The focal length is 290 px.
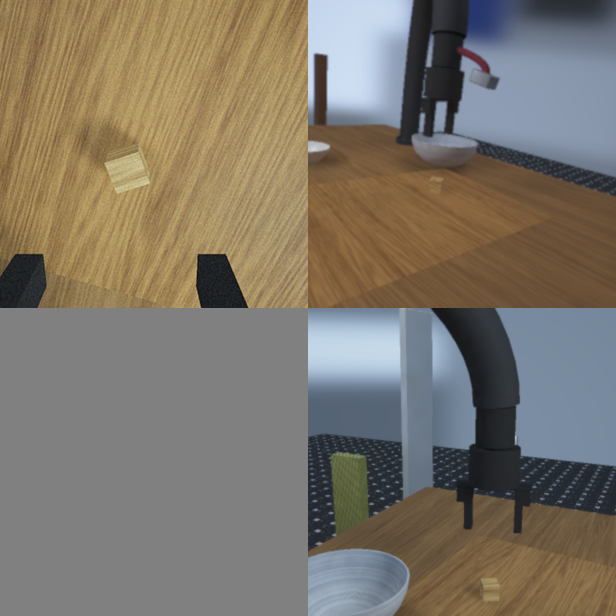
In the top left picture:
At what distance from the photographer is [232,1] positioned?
0.659 feet

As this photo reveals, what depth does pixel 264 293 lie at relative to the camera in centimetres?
28.0

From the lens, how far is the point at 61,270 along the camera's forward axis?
0.265 meters

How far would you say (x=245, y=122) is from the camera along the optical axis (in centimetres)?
22.9

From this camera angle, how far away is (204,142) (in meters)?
0.232

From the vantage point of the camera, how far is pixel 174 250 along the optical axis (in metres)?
0.263

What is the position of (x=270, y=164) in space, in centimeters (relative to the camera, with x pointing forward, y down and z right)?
(24.0, 0.8, 9.5)

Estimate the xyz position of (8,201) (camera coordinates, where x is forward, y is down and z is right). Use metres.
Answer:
(0.242, 0.040, -0.123)

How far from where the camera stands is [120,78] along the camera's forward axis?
0.214 metres

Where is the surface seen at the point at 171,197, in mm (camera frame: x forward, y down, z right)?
(246, 36, 15)

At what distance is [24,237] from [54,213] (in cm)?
3.6

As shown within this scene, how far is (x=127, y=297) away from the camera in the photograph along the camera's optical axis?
277 mm

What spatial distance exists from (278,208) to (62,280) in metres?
0.204

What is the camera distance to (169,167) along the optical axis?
0.238m
